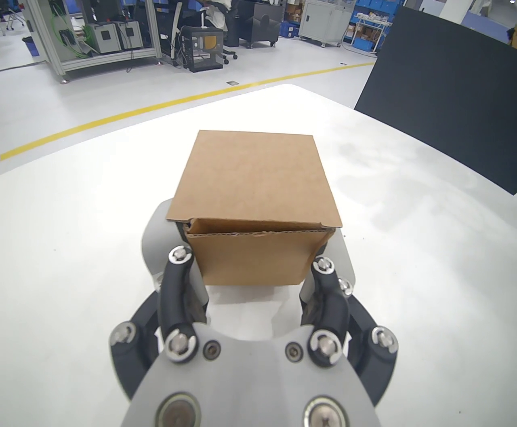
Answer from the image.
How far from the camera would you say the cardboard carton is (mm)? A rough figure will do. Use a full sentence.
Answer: The cardboard carton has a depth from the camera of 111 millimeters.
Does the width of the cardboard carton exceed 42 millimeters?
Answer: Yes.
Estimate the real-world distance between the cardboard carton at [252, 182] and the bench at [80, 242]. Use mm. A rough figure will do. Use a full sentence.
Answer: The Euclidean distance from the cardboard carton to the bench measures 183 millimeters.
